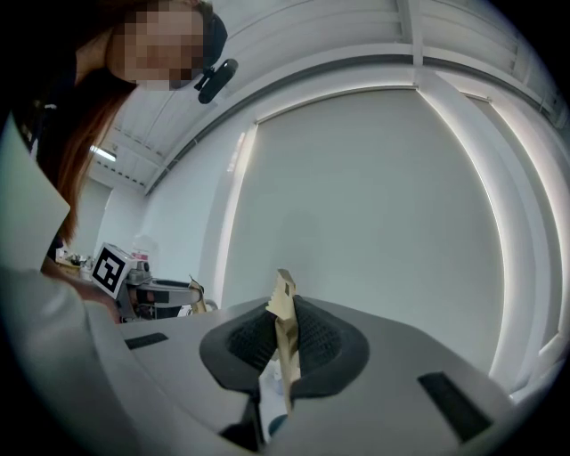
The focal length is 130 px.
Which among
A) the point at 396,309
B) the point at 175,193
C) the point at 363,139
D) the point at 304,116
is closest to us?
the point at 396,309

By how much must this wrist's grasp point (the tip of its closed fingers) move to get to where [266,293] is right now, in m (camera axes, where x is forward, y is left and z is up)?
(0.559, 0.097, -0.281)

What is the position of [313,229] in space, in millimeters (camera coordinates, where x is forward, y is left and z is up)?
(654, -136, 3)

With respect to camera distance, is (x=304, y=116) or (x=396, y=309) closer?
(x=396, y=309)

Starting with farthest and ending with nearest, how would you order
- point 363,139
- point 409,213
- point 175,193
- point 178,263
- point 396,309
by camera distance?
point 175,193
point 178,263
point 363,139
point 409,213
point 396,309

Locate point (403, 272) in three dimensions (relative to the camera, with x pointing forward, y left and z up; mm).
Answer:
(433, -480, -176)

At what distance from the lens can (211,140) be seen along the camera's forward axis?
127.3cm

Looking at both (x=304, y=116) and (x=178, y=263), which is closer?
(x=178, y=263)

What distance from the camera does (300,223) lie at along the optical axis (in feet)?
2.280

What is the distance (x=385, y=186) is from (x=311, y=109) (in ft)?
3.151

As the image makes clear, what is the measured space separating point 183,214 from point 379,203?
4.551ft

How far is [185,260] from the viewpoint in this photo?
77.2 centimetres

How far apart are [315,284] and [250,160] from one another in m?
1.067

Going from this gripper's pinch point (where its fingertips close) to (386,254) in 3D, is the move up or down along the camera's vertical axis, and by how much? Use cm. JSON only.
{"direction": "down", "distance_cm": 4.9}

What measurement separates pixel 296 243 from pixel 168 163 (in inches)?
112.21

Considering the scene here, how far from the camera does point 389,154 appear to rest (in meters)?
0.572

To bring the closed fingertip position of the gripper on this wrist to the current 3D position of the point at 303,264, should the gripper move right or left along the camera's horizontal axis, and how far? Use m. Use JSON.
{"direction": "right", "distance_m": 0.087}

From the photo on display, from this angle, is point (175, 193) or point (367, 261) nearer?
point (367, 261)

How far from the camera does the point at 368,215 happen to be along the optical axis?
0.558 metres

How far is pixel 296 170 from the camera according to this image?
80.6 cm

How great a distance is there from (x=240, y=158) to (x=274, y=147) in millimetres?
309

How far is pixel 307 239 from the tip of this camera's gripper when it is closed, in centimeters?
55.8

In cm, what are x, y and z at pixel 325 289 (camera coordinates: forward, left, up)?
(55.3, -17.2, -26.4)

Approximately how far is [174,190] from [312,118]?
1768 mm

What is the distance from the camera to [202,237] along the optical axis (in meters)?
0.737

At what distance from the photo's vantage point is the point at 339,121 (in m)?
0.770

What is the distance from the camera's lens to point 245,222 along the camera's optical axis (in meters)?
0.870
